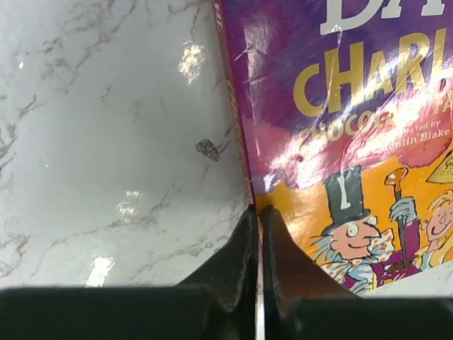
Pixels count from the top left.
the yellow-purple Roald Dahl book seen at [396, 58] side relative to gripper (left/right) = right
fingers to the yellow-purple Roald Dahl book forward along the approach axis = 1.1 inches
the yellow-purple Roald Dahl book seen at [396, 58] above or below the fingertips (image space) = above
